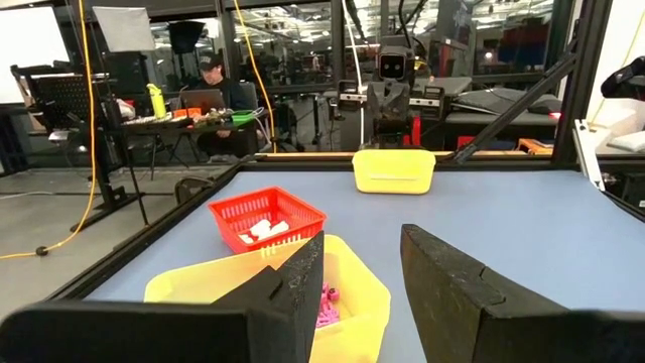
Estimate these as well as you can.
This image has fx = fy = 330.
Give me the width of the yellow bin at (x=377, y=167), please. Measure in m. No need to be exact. 0.14 metres
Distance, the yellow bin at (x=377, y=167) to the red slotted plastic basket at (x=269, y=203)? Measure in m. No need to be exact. 0.26 metres
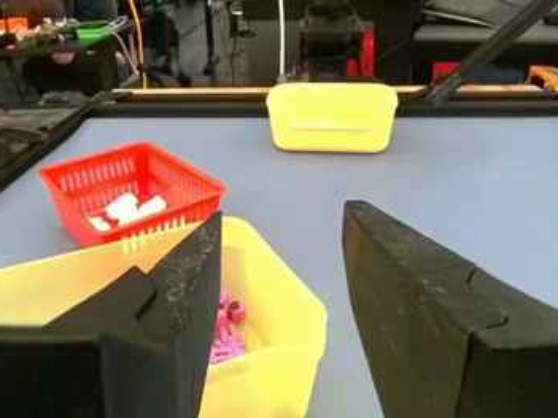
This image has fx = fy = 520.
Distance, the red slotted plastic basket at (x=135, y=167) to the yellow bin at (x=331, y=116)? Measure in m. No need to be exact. 0.26 metres
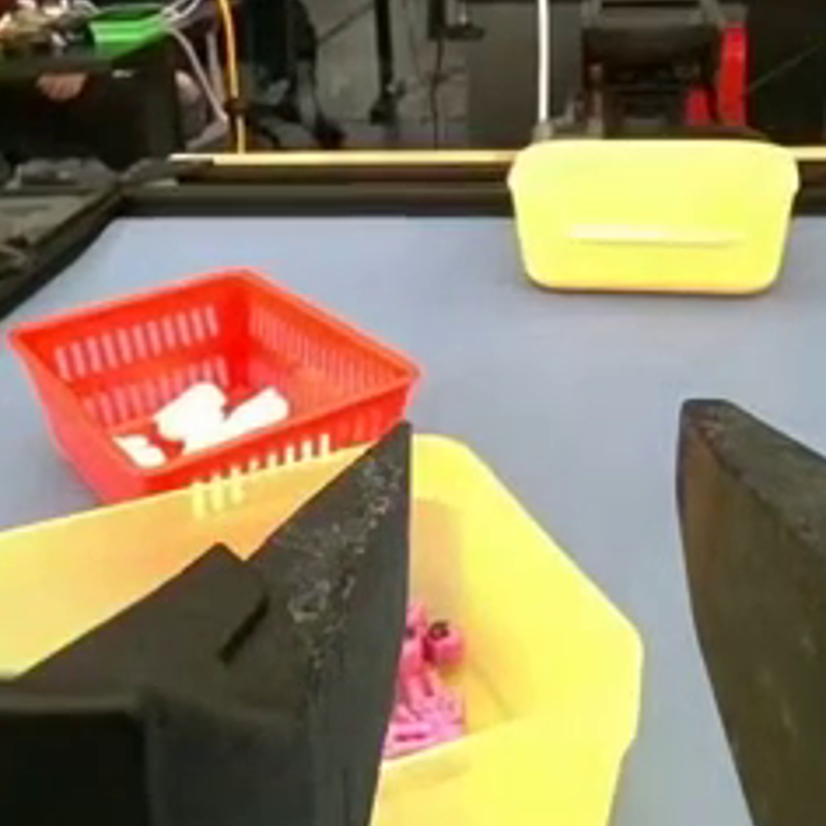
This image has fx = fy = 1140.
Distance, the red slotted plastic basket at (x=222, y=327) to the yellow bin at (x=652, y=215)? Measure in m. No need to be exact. 0.25 metres
